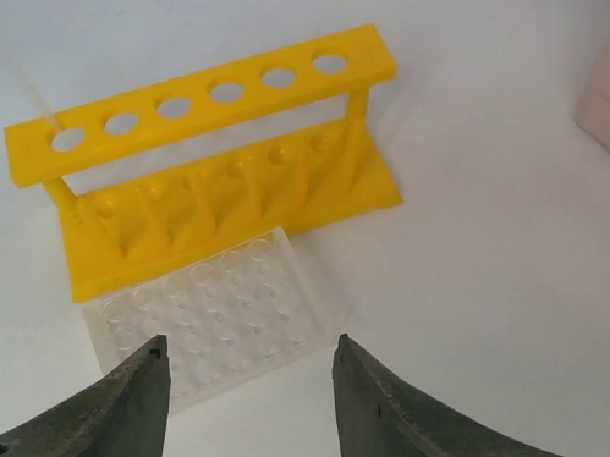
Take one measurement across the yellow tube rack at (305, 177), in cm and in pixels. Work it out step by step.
Actual span ≈ 20.9 cm
Opposite edges: (59, 210), (364, 119)
Apparent span = √((364 - 59)² + (210 - 119)²) = 318 px
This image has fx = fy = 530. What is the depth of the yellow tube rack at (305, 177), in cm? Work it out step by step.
Depth = focal length · actual span / apparent span = 530 · 20.9 / 318 = 34.8 cm
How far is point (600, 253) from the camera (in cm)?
34.6
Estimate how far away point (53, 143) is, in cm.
30.1
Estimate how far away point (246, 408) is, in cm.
32.0
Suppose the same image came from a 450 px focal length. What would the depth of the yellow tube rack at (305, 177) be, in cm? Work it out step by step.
Depth = focal length · actual span / apparent span = 450 · 20.9 / 318 = 29.6 cm
